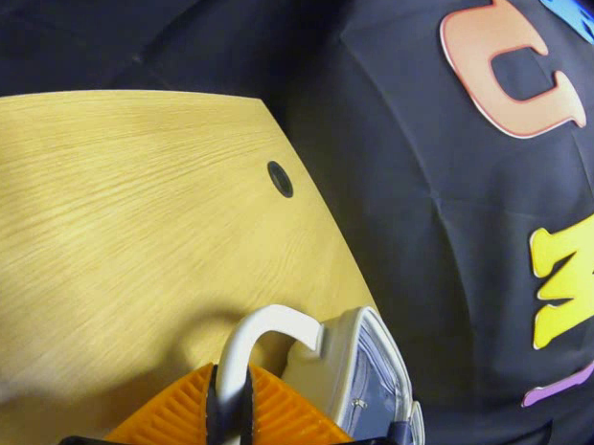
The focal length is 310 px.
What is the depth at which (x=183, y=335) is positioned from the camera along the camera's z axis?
13.8cm

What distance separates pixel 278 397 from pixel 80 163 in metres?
0.153

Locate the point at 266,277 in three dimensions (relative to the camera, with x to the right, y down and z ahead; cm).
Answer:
(-2.3, 4.9, 23.6)

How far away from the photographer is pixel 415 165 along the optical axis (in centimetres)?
45.1

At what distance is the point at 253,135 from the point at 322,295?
22.3 cm

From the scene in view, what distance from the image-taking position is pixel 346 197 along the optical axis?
50.1 cm

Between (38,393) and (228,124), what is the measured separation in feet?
0.976

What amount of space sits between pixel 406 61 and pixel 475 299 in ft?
1.590

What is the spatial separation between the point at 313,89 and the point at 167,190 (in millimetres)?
362

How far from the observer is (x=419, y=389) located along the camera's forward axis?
627 millimetres

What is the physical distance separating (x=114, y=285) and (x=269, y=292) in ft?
0.444

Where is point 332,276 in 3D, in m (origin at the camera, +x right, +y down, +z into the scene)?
(0.047, 0.076, 0.379)

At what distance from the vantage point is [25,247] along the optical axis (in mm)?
81

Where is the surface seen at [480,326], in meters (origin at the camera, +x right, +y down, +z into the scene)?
(0.398, 0.232, 0.520)

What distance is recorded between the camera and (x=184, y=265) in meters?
0.160

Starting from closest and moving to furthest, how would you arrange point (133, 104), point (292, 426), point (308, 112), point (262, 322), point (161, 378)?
point (292, 426) < point (161, 378) < point (262, 322) < point (133, 104) < point (308, 112)

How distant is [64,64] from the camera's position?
0.289m

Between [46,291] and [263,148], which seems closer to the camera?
[46,291]

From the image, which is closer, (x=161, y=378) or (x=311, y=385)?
(x=161, y=378)

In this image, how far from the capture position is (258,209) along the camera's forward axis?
0.271m

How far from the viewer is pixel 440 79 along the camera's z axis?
0.389m

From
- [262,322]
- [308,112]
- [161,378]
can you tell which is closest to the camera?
[161,378]
